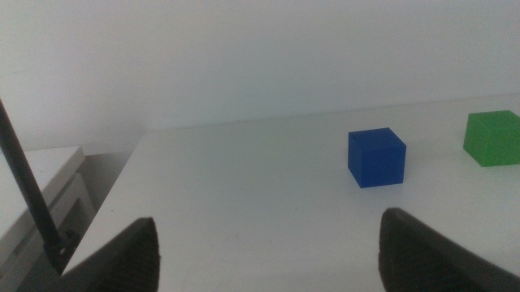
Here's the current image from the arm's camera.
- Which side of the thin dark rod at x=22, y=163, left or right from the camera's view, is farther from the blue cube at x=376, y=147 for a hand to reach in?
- left
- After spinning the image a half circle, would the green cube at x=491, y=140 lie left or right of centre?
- left
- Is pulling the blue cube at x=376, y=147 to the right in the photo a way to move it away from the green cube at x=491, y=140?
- no
